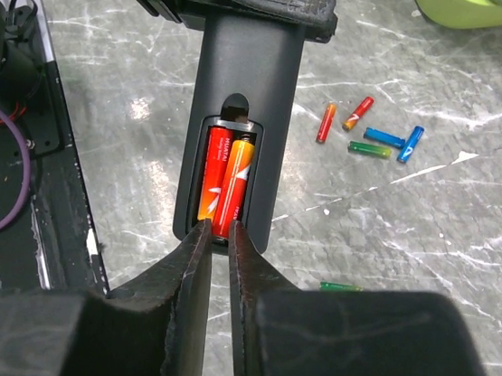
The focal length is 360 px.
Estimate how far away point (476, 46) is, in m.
0.402
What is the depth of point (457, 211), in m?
0.376
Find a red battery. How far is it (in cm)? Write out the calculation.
Position in the image: (235, 183)
Edges: (221, 237), (247, 137)
Span in the image = sqrt((247 - 221)^2 + (237 - 137)^2) = 103 px
Physical span: about 4.5 cm
Distance = focal length * physical span / span in the image = 360 * 4.5 / 103 = 15.7 cm
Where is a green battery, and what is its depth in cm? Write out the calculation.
Position in the image: (357, 146)
Edges: (348, 146), (390, 153)
Span in the image = sqrt((390 - 348)^2 + (153 - 146)^2) = 43 px
Physical span: about 4.5 cm
Distance = focal length * physical span / span in the image = 360 * 4.5 / 43 = 37.7 cm
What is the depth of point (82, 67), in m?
0.442
